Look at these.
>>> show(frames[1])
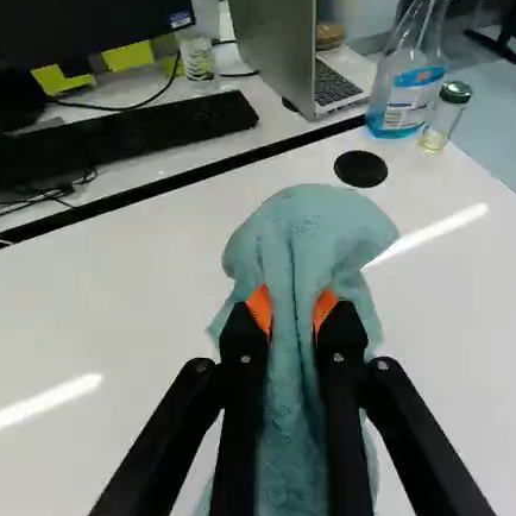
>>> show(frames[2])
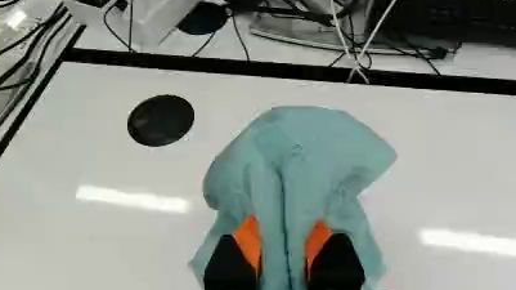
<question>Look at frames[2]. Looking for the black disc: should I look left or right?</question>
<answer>left</answer>
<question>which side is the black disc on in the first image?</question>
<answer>right</answer>
